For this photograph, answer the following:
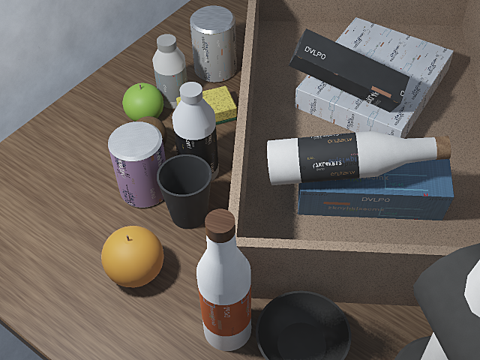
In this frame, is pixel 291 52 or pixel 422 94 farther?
pixel 291 52

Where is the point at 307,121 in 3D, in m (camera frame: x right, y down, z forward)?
(0.110, -0.094, 1.049)

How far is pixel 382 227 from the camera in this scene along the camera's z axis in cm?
91.3

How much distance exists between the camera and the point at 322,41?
37.91 inches

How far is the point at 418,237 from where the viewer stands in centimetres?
90.2

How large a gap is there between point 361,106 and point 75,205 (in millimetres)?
460

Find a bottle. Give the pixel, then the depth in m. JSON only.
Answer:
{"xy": [224, 285], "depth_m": 0.690}

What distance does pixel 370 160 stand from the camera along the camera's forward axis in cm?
82.1

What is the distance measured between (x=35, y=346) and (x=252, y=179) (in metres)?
0.380

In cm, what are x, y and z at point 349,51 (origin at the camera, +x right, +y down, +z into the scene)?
(16.4, -19.1, 96.7)

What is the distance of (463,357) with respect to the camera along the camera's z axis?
57.1cm

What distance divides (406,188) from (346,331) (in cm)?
21.4

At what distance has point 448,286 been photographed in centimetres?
59.4

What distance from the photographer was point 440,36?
118.2 cm

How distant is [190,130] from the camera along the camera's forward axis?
0.884 metres

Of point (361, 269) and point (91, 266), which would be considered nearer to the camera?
point (361, 269)

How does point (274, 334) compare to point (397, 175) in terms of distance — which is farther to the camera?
point (397, 175)

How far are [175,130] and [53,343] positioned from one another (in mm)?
322
